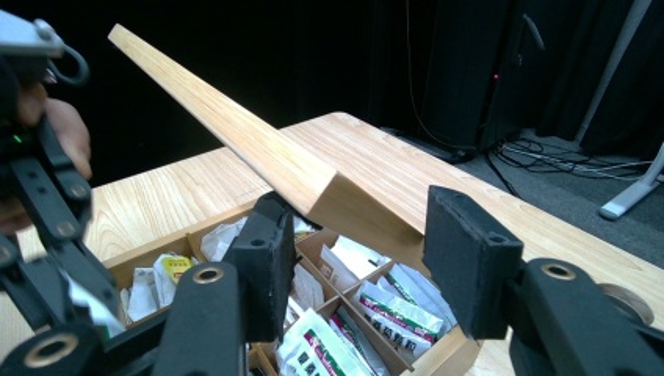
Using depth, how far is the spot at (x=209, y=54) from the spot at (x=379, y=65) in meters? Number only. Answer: 0.800
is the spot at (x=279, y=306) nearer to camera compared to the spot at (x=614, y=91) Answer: Yes.
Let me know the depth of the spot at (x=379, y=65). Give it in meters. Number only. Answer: 1.555
